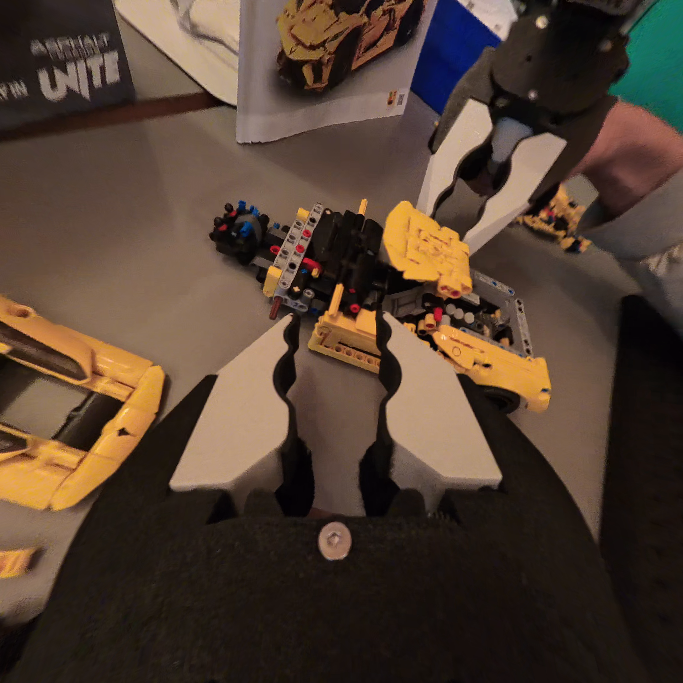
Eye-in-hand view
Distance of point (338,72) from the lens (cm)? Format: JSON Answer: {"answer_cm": 27.7}
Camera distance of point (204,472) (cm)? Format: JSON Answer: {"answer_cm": 6.4}
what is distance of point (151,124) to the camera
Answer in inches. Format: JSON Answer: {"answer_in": 9.1}
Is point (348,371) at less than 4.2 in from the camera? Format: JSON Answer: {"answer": false}
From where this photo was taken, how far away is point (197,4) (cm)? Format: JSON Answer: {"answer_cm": 31.5}
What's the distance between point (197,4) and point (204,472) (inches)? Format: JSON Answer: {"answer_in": 19.3}
